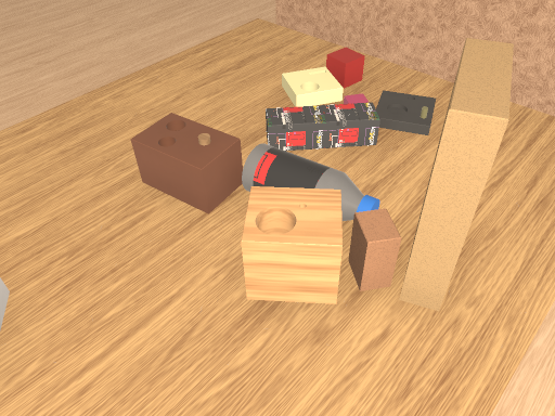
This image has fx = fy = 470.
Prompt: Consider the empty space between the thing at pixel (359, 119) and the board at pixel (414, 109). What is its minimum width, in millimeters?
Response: 6 mm

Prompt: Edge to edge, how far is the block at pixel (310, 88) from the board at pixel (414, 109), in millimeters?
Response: 54 mm

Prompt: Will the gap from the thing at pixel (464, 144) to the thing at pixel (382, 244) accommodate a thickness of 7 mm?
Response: yes

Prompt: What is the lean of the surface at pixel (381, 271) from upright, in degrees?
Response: 0 degrees

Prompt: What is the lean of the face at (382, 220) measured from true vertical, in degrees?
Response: 90 degrees

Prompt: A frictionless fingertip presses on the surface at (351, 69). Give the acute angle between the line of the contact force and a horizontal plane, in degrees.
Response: 0 degrees

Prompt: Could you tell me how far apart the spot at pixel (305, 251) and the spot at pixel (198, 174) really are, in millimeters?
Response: 160 mm

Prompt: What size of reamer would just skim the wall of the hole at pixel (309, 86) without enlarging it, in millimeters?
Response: 27 mm

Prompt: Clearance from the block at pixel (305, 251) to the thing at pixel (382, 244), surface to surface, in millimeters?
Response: 12 mm

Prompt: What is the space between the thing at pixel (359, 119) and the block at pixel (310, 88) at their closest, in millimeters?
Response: 60 mm

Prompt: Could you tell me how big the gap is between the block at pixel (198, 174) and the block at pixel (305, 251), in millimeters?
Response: 70 mm

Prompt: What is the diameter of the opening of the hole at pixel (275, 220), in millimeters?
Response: 34 mm

